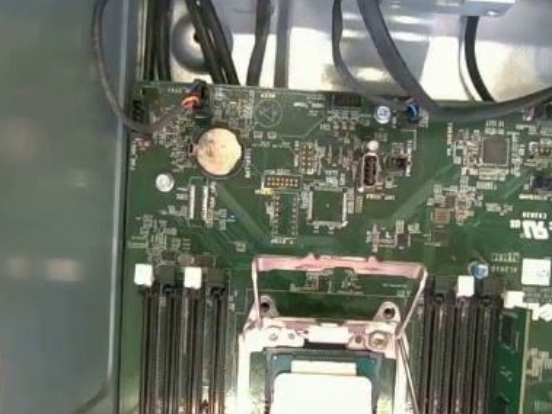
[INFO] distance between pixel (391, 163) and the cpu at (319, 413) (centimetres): 11.5
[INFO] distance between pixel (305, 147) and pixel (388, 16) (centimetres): 7.7
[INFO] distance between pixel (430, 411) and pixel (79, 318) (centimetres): 15.7
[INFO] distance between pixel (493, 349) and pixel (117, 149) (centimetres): 18.8
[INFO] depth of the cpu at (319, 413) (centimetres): 24.7
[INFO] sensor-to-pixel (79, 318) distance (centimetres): 22.0
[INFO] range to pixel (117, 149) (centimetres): 25.9
